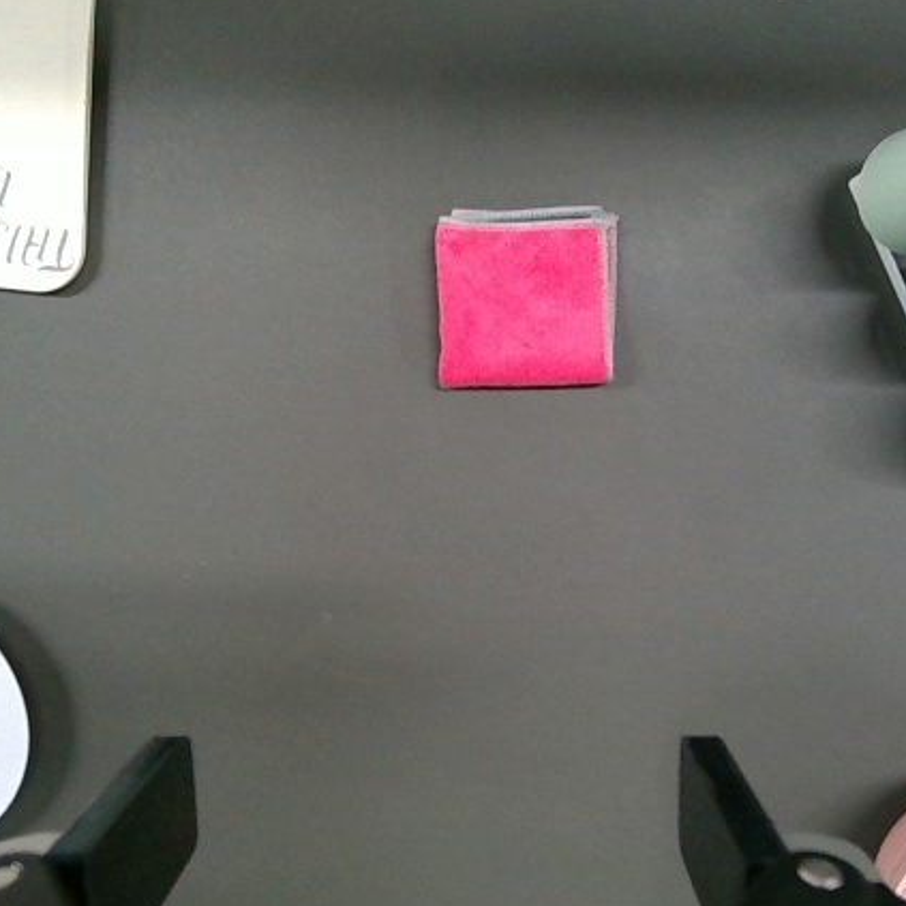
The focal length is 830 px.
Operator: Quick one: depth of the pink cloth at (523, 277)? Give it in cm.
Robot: Approx. 56.9 centimetres
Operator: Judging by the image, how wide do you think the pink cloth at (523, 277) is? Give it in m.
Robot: Approx. 0.119 metres
